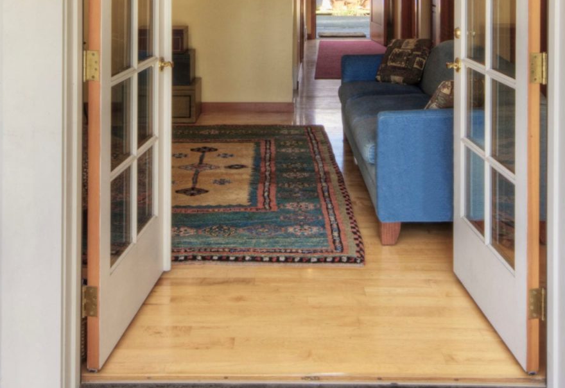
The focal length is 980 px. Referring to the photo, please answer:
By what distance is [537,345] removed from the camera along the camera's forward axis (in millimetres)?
3190

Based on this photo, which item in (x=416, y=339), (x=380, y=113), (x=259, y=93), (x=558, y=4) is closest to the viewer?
(x=558, y=4)

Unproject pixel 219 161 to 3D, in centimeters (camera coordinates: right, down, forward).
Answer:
(-44, -23, 689)

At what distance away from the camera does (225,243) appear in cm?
484

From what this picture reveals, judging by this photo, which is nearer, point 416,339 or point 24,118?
point 24,118

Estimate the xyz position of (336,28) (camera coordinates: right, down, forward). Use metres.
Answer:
(1.02, -3.10, 18.10)

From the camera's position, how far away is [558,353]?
298 centimetres

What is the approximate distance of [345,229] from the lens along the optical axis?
16.8 ft

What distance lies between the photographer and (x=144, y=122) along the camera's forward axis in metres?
3.83

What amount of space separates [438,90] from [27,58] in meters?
2.59

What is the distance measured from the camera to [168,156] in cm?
422

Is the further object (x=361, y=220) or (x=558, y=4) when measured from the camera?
(x=361, y=220)

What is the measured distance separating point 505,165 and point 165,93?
1529 millimetres

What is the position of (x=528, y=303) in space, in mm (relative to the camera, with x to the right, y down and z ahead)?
(791, 349, 3161)

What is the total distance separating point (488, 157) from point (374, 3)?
456 inches

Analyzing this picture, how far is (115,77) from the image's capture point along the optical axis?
10.9ft

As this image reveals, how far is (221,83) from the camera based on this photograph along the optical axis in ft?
30.3

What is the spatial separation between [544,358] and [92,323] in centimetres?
149

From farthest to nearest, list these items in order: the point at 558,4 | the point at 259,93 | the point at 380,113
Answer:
the point at 259,93 → the point at 380,113 → the point at 558,4

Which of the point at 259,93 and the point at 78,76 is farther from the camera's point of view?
the point at 259,93

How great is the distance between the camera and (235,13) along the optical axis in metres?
9.09

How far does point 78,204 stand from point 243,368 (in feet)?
2.68

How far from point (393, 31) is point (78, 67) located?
9.53 metres
